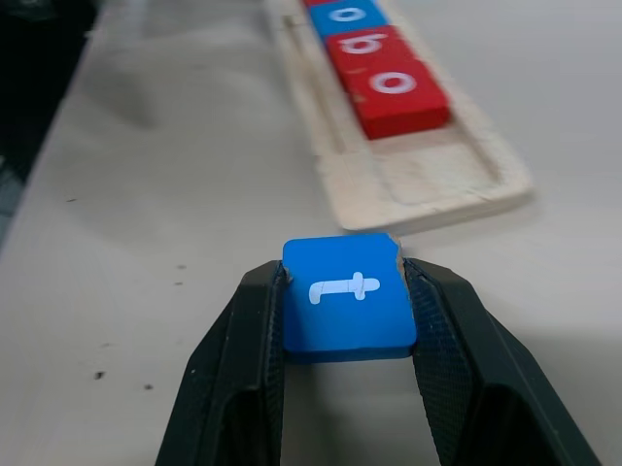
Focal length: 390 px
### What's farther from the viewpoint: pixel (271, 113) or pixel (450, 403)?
pixel (271, 113)

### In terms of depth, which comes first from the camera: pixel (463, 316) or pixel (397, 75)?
Looks like pixel (463, 316).

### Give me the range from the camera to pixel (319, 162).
Approximately 125 millimeters.

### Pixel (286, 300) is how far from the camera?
Roughly 92 millimeters.

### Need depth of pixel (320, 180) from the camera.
Estimated at 128 millimeters.

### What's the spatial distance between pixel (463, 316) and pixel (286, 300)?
It comes to 40 millimeters.

